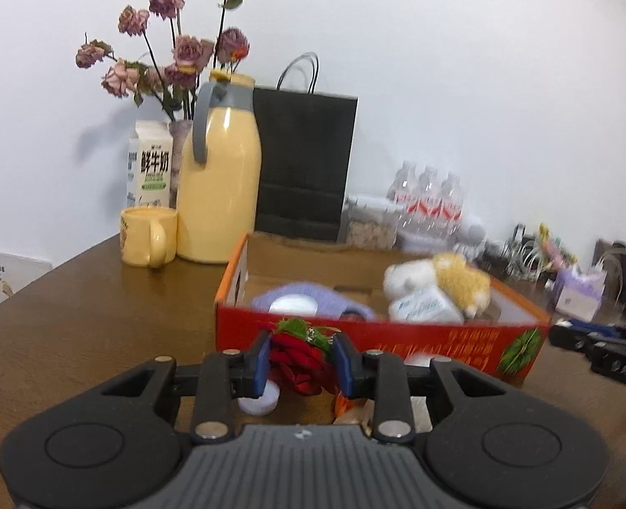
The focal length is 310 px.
I want to know how far the point at (x=255, y=332) is from the camera. Answer in a sentence.
The point at (x=255, y=332) appears at a camera distance of 8.1 in.

I want to know how far the point at (x=53, y=205) is from the camera. Answer in a sentence.
The point at (x=53, y=205) appears at a camera distance of 25.7 in.

I want to know how far the point at (x=93, y=396) is from the camera. Answer in a sentence.
The point at (x=93, y=396) appears at a camera distance of 2.4 in.

I want to know how far the point at (x=258, y=1) is from the camera. Answer in a sentence.
The point at (x=258, y=1) appears at a camera distance of 22.3 in.

I want to know how far the point at (x=65, y=127) is from the camera. Answer in a sentence.
The point at (x=65, y=127) appears at a camera distance of 23.6 in.

